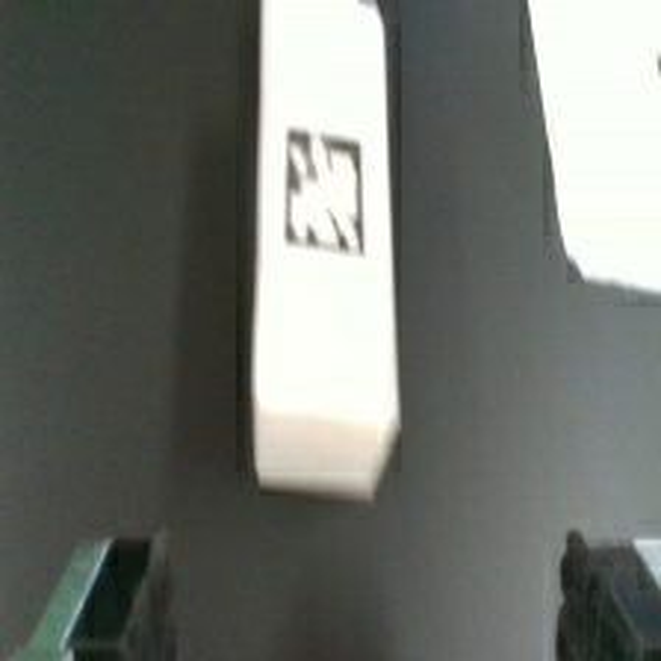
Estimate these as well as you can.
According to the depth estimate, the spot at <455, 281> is 14.7 cm from the camera.
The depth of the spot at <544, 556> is 13.3 cm.
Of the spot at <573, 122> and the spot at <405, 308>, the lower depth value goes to the spot at <405, 308>.
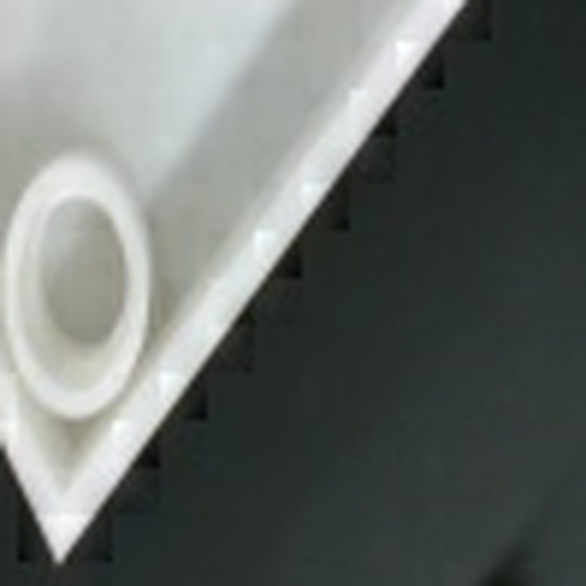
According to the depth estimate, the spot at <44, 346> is 21.3 cm from the camera.
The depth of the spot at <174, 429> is 23.9 cm.
